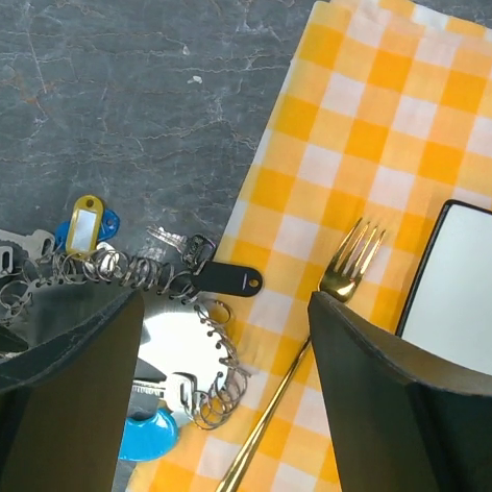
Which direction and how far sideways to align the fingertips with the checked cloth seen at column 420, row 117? right 13 centimetres
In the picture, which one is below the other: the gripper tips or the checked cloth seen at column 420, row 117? the gripper tips
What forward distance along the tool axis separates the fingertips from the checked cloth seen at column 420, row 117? 16 centimetres
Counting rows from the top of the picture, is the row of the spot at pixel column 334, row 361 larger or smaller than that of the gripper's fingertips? larger
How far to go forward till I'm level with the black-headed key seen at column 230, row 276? 8 centimetres
